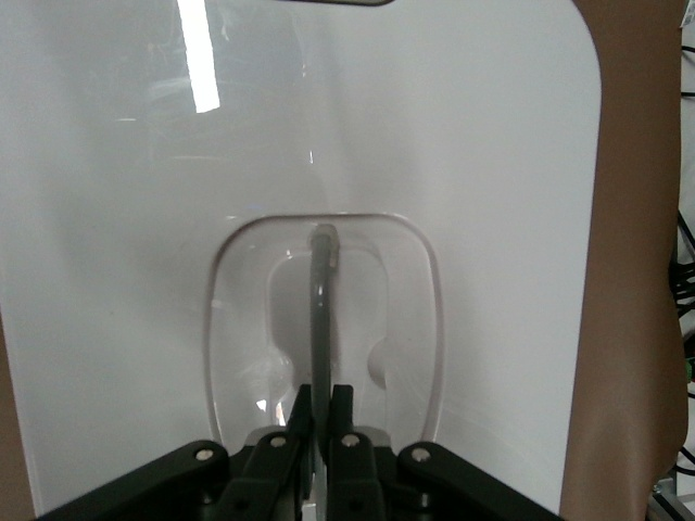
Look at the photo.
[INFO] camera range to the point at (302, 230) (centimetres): 16
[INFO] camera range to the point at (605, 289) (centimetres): 42
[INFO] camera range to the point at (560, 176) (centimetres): 22
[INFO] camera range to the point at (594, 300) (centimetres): 43
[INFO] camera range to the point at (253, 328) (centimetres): 16
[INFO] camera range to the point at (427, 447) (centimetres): 11
